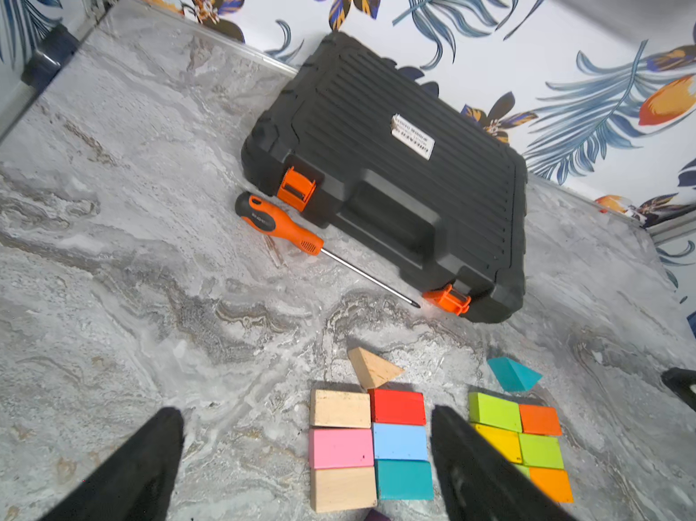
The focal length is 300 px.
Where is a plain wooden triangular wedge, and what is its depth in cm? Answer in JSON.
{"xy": [376, 371], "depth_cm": 32.0}
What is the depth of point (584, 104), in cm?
51.7
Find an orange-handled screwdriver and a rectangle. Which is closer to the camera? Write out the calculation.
Orange-handled screwdriver: pixel (265, 217), depth ≈ 33.6 cm
Rectangle: pixel (340, 447), depth ≈ 28.2 cm
Depths: 28.2 < 33.6
Closer: rectangle
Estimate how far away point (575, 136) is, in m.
0.568
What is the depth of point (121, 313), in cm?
28.0
